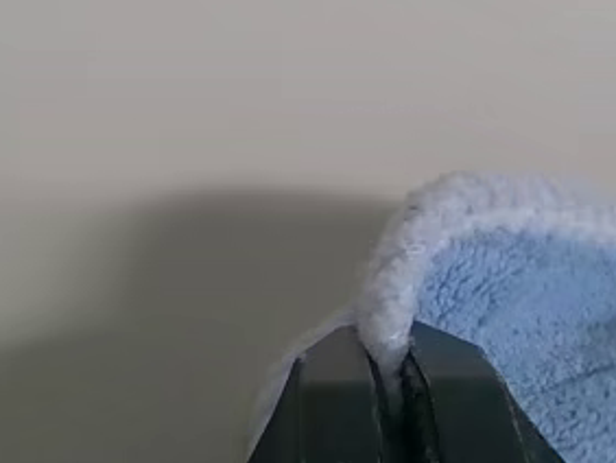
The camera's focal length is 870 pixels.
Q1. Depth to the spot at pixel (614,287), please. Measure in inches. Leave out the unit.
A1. 4.8

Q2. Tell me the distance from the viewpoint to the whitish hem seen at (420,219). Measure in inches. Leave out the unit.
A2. 4.1

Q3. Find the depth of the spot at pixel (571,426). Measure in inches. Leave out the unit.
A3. 4.2

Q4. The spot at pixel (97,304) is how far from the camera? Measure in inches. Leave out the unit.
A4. 4.4

